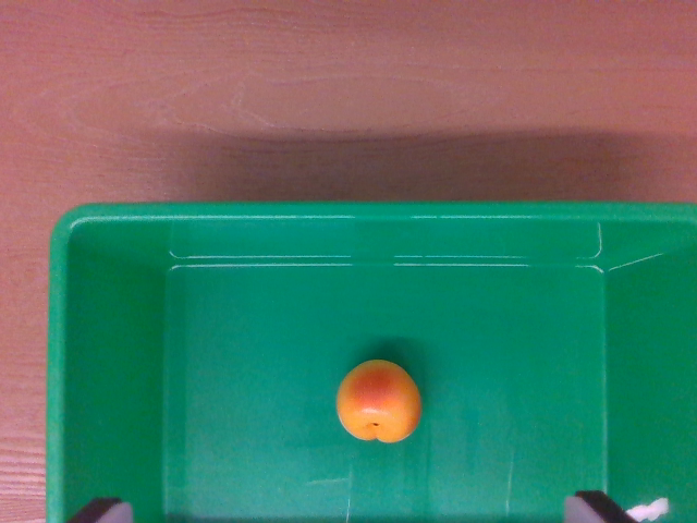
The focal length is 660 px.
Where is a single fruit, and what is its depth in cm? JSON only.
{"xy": [379, 401], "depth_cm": 46.4}
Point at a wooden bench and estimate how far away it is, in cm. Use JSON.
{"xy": [327, 98], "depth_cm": 53.0}
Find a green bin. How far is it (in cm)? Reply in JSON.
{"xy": [109, 360], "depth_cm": 44.9}
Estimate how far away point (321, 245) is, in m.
0.483
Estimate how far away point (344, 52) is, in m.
0.530
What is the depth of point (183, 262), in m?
0.525
